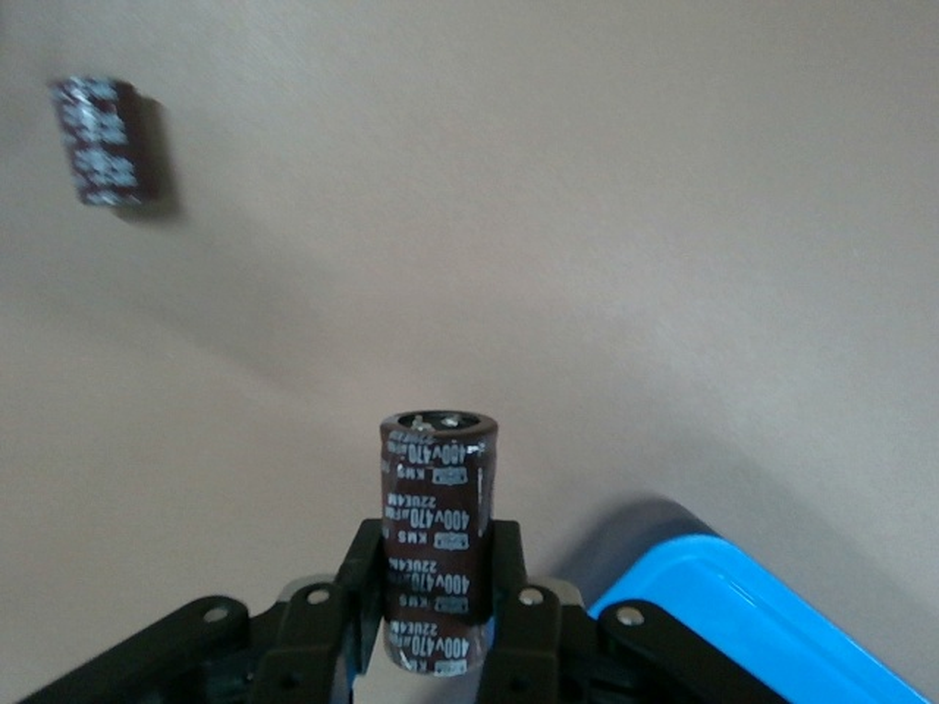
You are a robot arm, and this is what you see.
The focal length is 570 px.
breadth of the dark brown electrolytic capacitor = 25 mm
approx. length of the dark brown electrolytic capacitor = 64 mm
deeper of the bright-blue tray and the dark brown electrolytic capacitor = The bright-blue tray
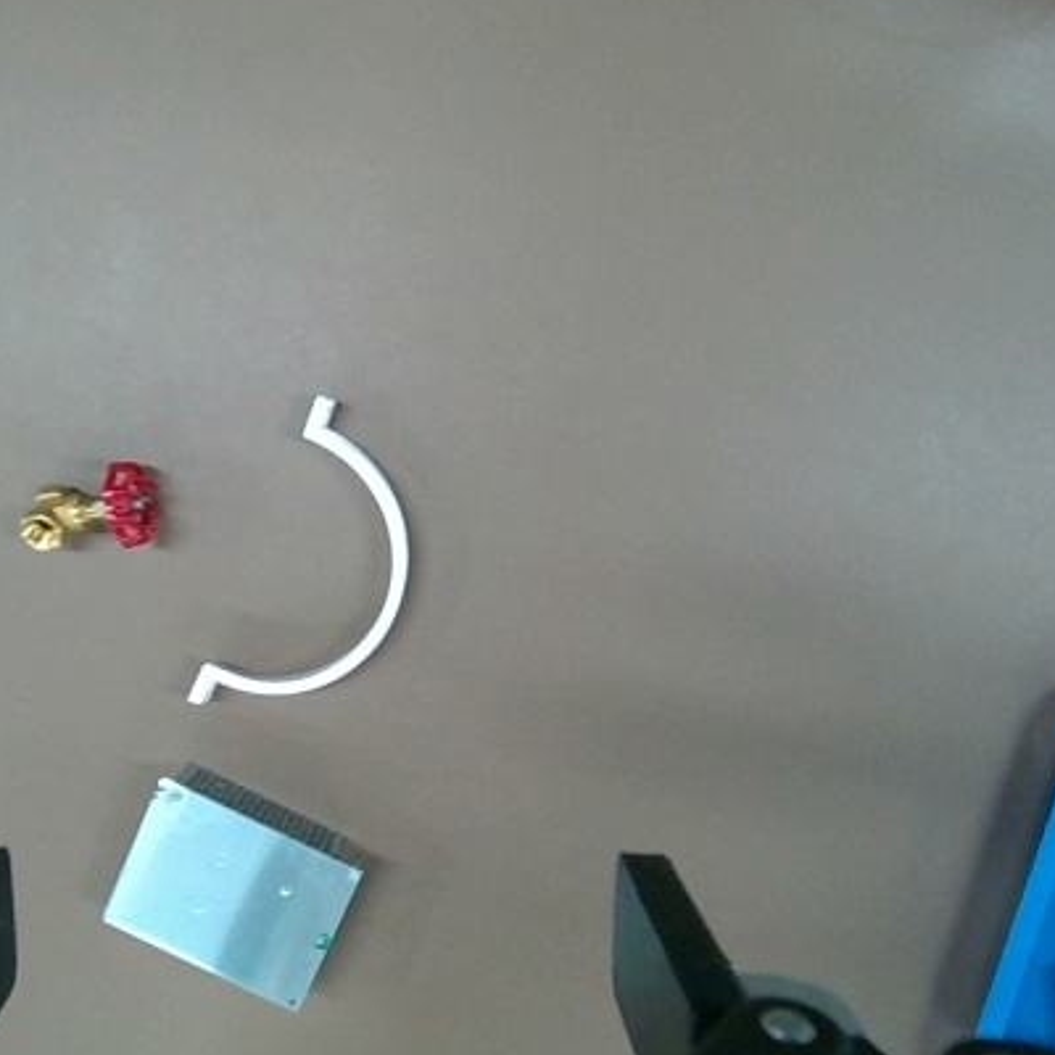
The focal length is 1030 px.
breadth of the grey metal box = 132 mm
